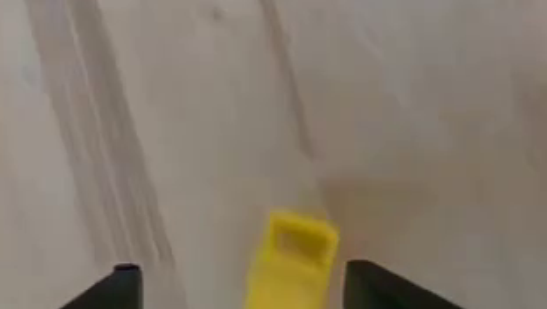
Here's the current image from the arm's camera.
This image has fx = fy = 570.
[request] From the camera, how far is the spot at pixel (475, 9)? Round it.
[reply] 13 centimeters
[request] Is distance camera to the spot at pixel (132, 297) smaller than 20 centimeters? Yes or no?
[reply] yes
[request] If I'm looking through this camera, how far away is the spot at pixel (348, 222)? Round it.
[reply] 14 centimeters
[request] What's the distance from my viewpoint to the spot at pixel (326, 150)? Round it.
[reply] 14 centimeters
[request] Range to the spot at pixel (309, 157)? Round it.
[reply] 14 centimeters
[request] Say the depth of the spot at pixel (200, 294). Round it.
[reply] 15 centimeters
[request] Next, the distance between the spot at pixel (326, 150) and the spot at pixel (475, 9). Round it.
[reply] 4 centimeters
